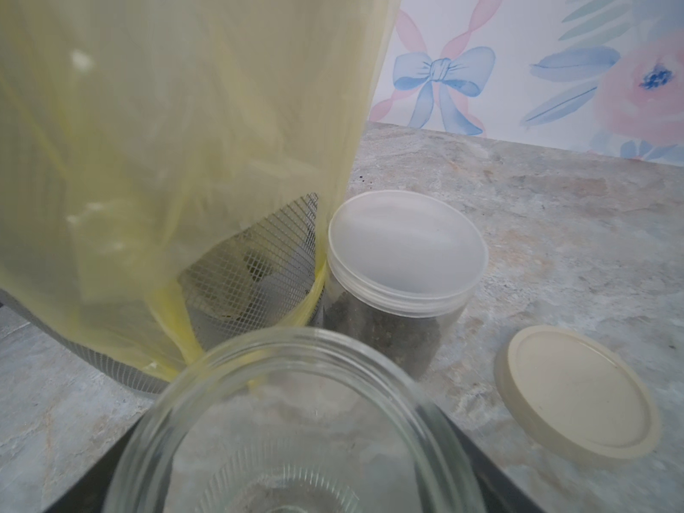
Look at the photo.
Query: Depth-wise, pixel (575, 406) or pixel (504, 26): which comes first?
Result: pixel (575, 406)
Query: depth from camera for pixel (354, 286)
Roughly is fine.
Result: approximately 154 mm
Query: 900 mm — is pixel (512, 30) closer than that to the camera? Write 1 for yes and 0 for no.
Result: 1
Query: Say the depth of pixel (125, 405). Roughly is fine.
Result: approximately 185 mm
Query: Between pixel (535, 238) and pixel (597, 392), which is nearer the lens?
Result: pixel (597, 392)
